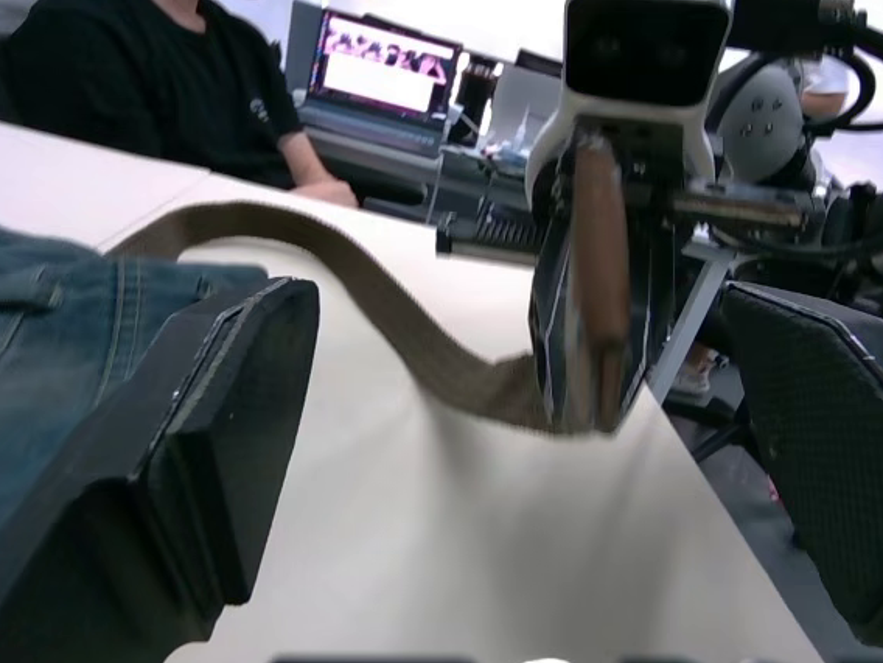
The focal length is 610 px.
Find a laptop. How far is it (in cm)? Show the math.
Position in the image: (383, 77)
Edge pixels: (313, 65), (448, 99)
Size in pixels = sqrt((448 - 313)^2 + (99 - 65)^2) = 139 px
Physical size ≈ 32.0 cm
Distance = focal length * physical size / size in pixels = 610 * 32.0 / 139 = 140.4 cm
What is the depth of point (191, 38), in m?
0.912
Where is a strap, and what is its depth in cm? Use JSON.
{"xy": [414, 333], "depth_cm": 37.5}
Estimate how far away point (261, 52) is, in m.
1.013
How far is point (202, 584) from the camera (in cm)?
6.6
